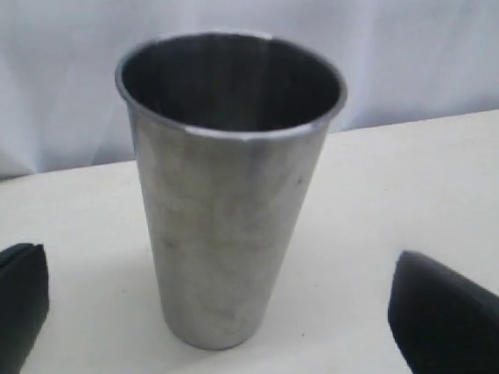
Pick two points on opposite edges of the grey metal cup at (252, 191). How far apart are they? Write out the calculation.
Real size ≈ 12.9 cm
Endpoints: (220, 33), (272, 289)
Size in the image = sqrt((272 - 220)^2 + (289 - 33)^2) = 261 px
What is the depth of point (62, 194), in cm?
33.4
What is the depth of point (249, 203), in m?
0.17
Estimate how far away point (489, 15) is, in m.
0.41
